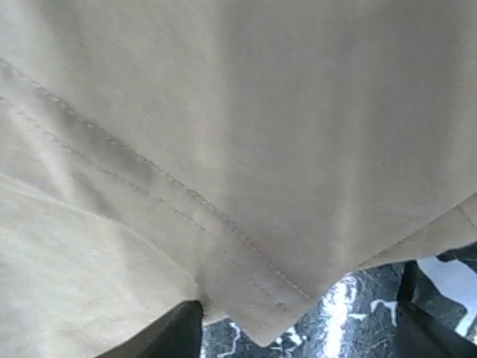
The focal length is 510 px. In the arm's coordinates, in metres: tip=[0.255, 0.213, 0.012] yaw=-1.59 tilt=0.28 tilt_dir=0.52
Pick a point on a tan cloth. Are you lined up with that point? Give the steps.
Tan cloth: at (135, 122)
Spot straight below the gripper: (294, 314)
Offset right in the picture ≈ -0.037 m
Offset up in the picture ≈ 0.058 m
Picture right, in the arm's axes = (cos(yaw), sin(yaw)) = (cos(-1.59), sin(-1.59)) = (-0.019, -1.000)
Picture up, in the arm's axes = (-sin(yaw), cos(yaw)) = (1.000, -0.019)
Move = offset right * picture right + offset up * picture up = -0.037 * (-0.019, -1.000) + 0.058 * (1.000, -0.019) = (0.059, 0.036) m
Goal = tip + move = (0.255, 0.213) + (0.059, 0.036) = (0.314, 0.249) m
Distance to move = sqrt(0.059^2 + 0.036^2) = 0.069 m
Lined up (within 0.02 m)? 0.069 >= 0.02, so no
